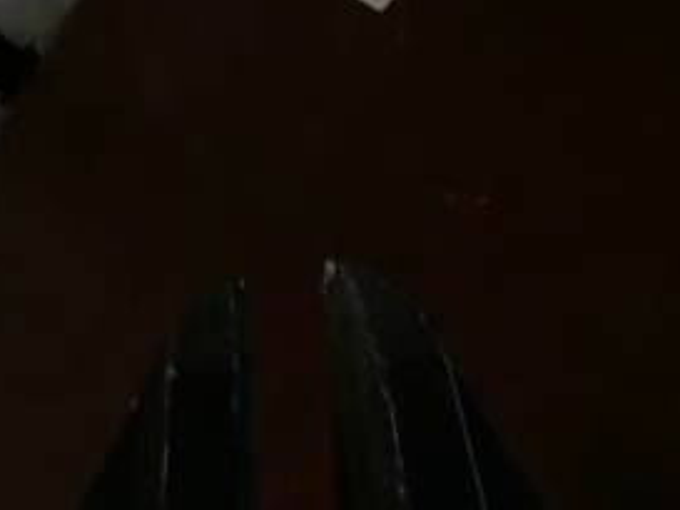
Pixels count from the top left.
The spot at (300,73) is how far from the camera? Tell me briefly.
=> 380 mm from the camera.
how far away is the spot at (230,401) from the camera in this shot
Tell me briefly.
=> The depth is 87 mm.
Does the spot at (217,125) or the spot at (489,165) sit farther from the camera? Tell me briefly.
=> My answer is the spot at (217,125).
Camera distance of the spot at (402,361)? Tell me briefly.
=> The spot at (402,361) sits about 88 mm away.
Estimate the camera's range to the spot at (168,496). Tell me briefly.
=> Close to 77 mm.
